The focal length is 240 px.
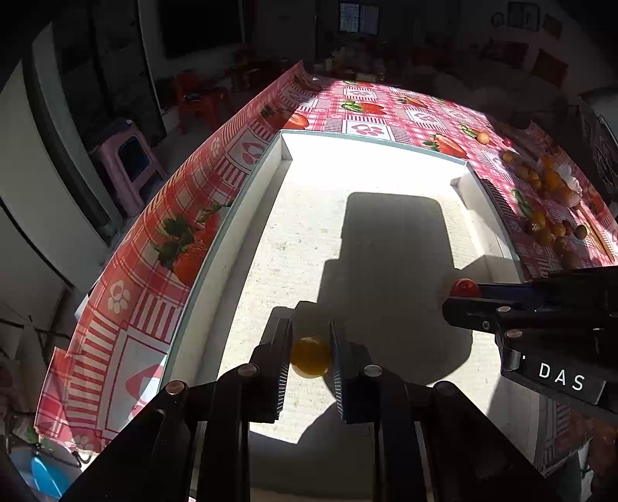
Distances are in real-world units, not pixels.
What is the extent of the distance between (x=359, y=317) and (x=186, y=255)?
123mm

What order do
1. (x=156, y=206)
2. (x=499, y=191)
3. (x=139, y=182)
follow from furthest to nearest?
(x=139, y=182) → (x=499, y=191) → (x=156, y=206)

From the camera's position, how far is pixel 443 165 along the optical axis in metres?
0.21

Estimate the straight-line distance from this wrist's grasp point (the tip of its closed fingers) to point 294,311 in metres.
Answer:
0.01

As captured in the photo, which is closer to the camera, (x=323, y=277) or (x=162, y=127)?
(x=323, y=277)

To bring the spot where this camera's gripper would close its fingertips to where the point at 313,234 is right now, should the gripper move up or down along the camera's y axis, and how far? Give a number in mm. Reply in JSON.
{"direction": "up", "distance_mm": 57}

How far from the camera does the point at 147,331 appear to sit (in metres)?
0.12

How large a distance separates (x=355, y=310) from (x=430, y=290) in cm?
5.7

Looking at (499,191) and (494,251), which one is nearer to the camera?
(494,251)

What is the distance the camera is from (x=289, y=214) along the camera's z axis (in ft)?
0.62

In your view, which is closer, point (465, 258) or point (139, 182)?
point (465, 258)

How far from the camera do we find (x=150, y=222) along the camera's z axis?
0.12 meters

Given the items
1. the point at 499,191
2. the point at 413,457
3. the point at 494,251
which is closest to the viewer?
the point at 413,457

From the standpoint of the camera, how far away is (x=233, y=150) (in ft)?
0.71

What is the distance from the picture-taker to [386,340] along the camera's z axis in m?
0.13

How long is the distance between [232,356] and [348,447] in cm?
8.1

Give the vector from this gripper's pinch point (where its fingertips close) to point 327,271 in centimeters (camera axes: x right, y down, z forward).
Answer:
(1.1, -3.0, 2.7)

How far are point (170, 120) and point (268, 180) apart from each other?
79.06 inches

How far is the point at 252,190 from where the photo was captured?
0.18m

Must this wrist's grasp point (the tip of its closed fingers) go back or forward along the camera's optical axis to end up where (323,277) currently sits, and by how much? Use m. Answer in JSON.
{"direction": "forward", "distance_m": 0.024}

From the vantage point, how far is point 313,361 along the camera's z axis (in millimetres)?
110

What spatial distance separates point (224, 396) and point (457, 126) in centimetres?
55.4

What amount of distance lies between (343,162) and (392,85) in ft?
5.88

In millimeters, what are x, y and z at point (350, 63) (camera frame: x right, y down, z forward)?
(308, -1585, 1370)

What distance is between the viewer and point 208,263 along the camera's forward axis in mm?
125

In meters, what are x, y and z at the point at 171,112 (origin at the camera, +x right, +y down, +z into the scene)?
(-1.156, -1.257, 1.429)

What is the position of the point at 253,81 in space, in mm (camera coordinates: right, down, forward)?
(-719, -2278, 2281)
